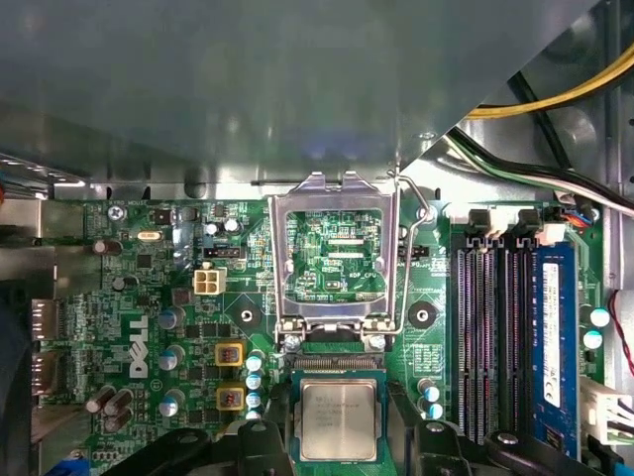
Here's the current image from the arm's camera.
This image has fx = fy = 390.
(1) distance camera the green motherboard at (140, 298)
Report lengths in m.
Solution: Somewhere near 0.167 metres.
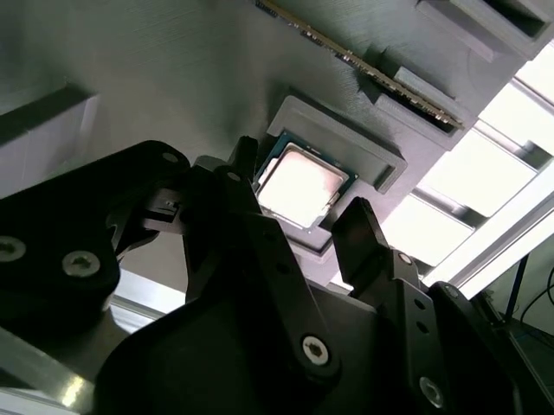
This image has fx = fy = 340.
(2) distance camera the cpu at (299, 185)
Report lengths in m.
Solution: Somewhere near 0.147 metres.
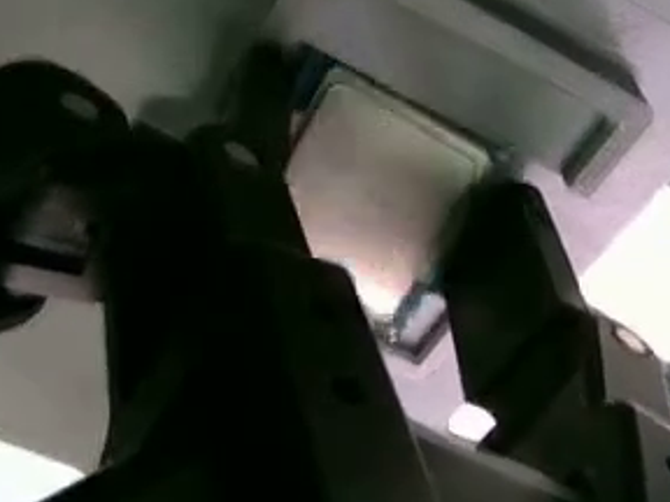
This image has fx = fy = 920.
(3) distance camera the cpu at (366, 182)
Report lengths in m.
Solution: Somewhere near 0.144 metres.
